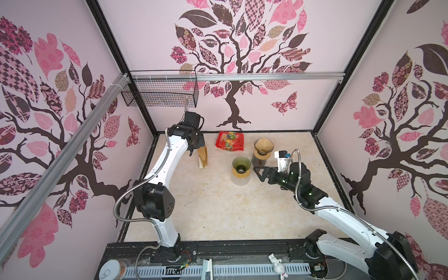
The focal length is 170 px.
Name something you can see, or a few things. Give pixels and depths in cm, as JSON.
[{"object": "brown paper coffee filter", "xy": [264, 144], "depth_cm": 97.8}, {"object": "wooden dripper ring stand", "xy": [258, 155], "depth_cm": 96.7}, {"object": "white toy figure", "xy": [277, 263], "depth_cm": 70.4}, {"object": "red snack bag", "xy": [228, 141], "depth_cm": 111.7}, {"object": "black wire basket", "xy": [153, 89], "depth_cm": 96.9}]
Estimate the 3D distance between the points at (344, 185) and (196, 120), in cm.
94.4
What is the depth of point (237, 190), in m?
0.94
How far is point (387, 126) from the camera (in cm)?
72.6
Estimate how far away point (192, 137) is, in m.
0.62
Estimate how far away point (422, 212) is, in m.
0.60
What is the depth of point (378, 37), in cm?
77.0
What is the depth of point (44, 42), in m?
0.52
